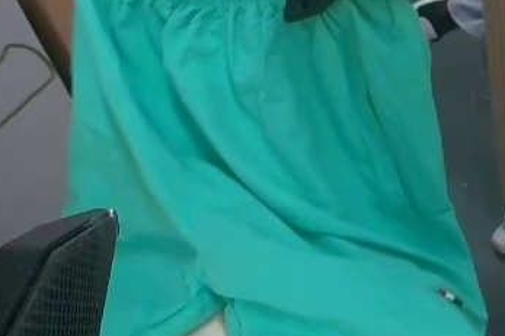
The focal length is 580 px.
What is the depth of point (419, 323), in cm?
36.9
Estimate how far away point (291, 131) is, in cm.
43.1
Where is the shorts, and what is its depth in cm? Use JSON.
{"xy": [264, 156], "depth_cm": 43.2}
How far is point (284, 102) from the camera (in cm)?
42.7
